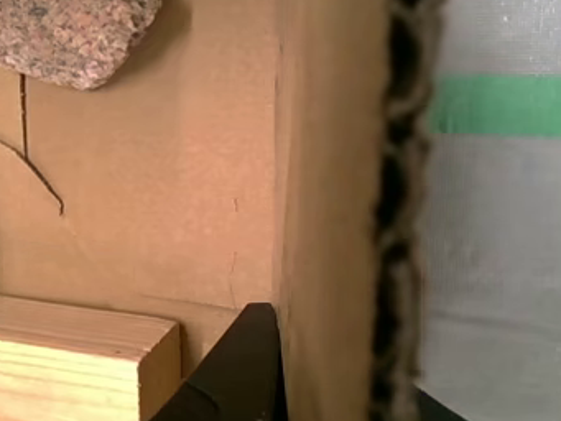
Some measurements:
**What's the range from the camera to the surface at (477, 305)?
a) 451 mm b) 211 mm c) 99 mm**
b) 211 mm

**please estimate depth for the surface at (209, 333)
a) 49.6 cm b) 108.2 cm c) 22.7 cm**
c) 22.7 cm

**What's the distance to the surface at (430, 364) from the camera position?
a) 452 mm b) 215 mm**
b) 215 mm

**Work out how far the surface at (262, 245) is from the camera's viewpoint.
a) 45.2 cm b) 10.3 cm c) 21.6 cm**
c) 21.6 cm

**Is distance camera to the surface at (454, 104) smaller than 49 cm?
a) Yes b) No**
a) Yes

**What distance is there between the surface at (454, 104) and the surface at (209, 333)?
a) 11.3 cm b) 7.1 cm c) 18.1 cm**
a) 11.3 cm

